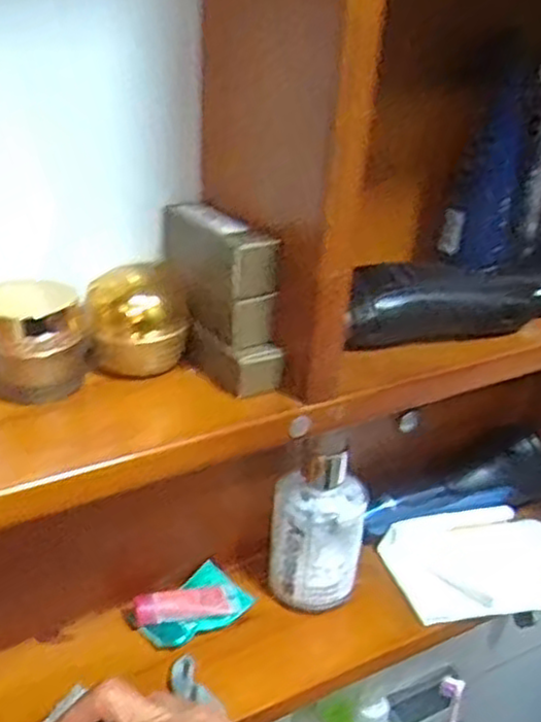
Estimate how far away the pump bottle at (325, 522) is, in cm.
47.7
